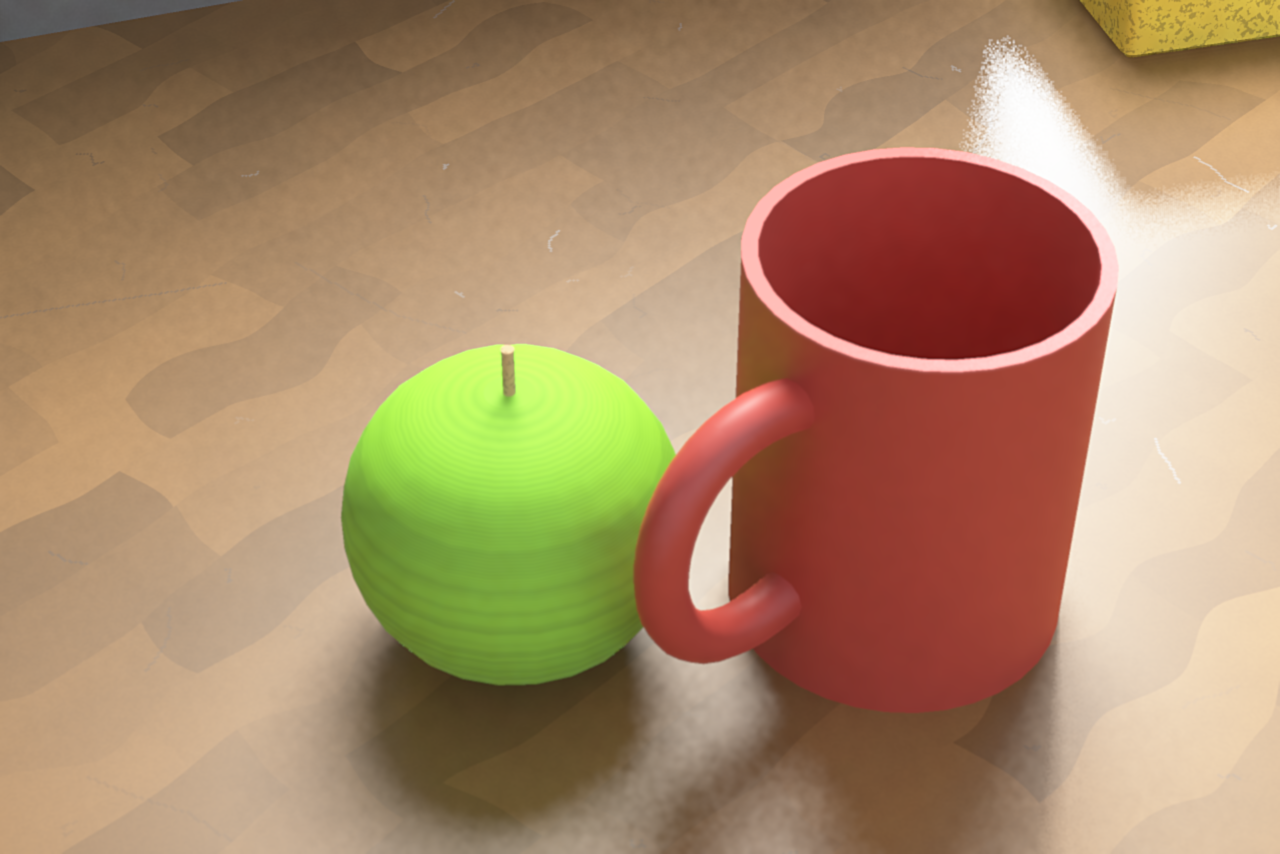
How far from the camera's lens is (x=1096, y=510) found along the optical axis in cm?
48.0

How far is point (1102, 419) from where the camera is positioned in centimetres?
50.3

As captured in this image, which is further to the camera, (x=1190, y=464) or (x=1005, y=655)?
(x=1190, y=464)

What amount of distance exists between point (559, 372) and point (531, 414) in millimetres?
14

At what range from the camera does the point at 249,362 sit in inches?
20.36

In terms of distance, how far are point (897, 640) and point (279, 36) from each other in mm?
291

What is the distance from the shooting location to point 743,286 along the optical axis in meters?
0.405

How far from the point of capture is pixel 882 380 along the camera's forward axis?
0.384 metres

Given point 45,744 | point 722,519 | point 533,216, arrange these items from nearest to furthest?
1. point 45,744
2. point 722,519
3. point 533,216

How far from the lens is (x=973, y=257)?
441 mm

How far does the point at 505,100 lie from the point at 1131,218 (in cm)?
16.7

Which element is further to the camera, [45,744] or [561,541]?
[45,744]

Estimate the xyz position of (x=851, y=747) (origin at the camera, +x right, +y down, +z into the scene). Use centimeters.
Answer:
(4.0, 6.1, 43.0)

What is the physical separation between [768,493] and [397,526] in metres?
0.069

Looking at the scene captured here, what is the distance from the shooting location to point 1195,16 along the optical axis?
61.3cm

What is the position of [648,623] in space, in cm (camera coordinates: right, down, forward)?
(0.2, 3.5, 40.0)

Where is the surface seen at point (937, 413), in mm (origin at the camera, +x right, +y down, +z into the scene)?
(51, -2, 387)

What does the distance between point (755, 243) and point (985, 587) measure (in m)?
0.077

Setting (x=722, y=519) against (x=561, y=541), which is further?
(x=722, y=519)

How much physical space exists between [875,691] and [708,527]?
2.37 inches

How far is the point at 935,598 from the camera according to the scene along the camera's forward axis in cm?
41.6

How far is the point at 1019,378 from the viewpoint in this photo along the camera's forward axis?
15.14 inches

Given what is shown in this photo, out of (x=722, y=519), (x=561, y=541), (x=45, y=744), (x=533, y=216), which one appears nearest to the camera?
(x=561, y=541)
